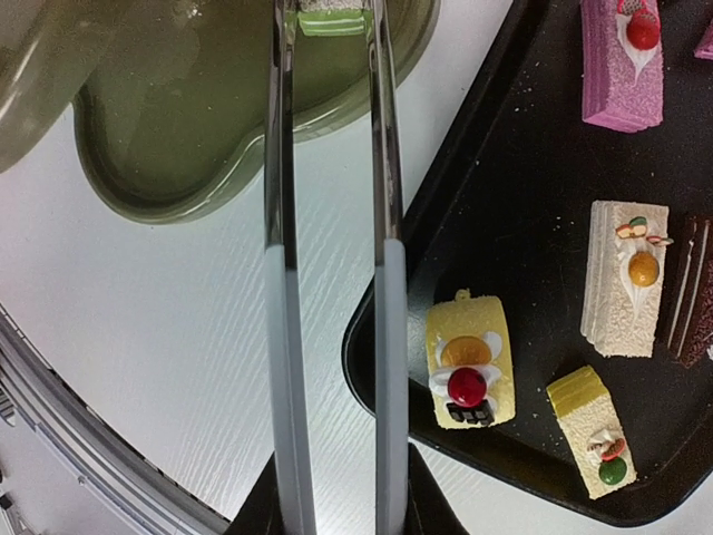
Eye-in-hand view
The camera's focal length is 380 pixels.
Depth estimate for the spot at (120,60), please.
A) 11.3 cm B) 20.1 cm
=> B) 20.1 cm
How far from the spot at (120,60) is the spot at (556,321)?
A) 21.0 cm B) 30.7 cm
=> B) 30.7 cm
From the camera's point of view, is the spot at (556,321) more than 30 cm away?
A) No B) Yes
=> A) No
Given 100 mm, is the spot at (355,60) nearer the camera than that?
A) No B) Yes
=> A) No
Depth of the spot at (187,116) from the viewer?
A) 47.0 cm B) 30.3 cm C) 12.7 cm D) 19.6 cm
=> D) 19.6 cm
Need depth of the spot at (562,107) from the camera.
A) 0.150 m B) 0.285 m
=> A) 0.150 m
